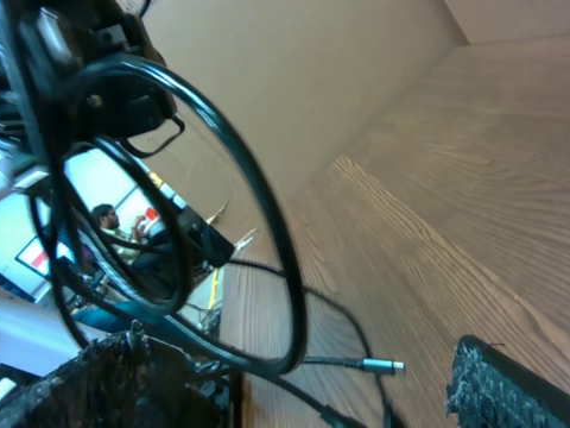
**Question:** Which is further off, the spot at pixel (557, 277) or the spot at pixel (477, 208)?
**Answer:** the spot at pixel (477, 208)

**Question:** Depth check: is the spot at pixel (368, 391) in front of the spot at pixel (392, 288) from the camera's point of view? True or false?
**Answer:** true

**Question:** Need depth of the spot at pixel (35, 134) from the camera.
**Answer:** 19.0 cm

**Question:** what is distance of the spot at pixel (426, 57) to the camera
**Answer:** 94.2 cm

**Question:** What's the distance to the spot at pixel (472, 265) from the camera position?
**Answer:** 41.8 cm

**Question:** Give an estimate of the distance between the spot at pixel (426, 57) and the spot at pixel (557, 277).
**Answer:** 76.1 cm

